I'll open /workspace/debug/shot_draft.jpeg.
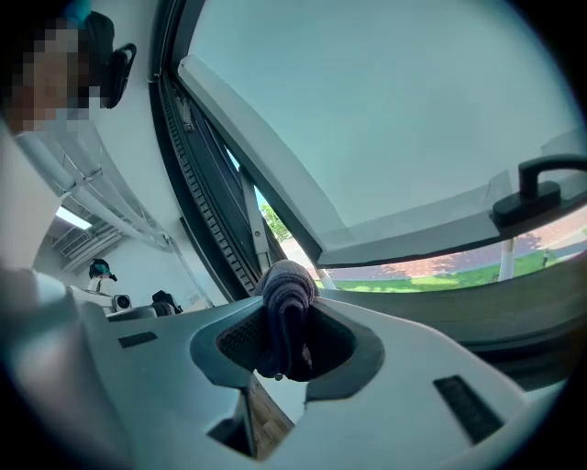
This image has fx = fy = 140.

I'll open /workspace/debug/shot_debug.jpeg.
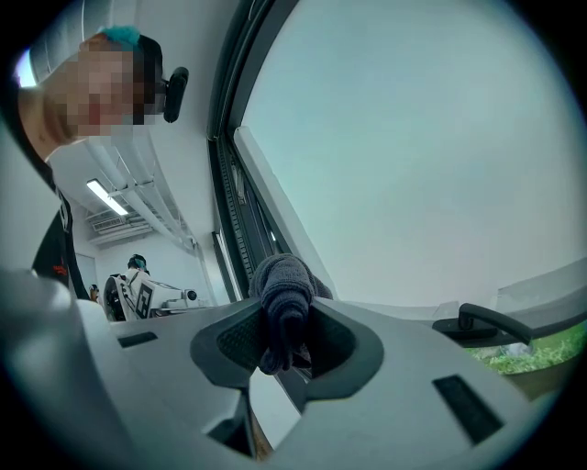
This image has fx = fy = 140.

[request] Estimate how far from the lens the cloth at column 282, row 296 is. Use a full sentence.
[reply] The camera sees the cloth at column 282, row 296 at a depth of 8.3 cm.
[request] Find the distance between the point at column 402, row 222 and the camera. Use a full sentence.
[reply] The point at column 402, row 222 appears at a camera distance of 19.3 cm.
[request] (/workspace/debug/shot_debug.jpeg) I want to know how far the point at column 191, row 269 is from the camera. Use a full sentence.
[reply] The distance from the camera to the point at column 191, row 269 is 311.7 cm.
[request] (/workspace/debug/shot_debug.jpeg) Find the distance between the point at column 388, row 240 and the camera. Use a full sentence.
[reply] Looking through the camera, the point at column 388, row 240 is about 22.1 cm away.
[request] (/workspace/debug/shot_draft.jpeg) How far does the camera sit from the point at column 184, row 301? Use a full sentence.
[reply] The camera is separated from the point at column 184, row 301 by 265.9 cm.
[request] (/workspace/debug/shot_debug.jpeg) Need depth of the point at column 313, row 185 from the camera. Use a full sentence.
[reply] The depth of the point at column 313, row 185 is 31.5 cm.
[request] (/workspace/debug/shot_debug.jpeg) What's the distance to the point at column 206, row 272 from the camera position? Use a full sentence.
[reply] The point at column 206, row 272 appears at a camera distance of 313.8 cm.
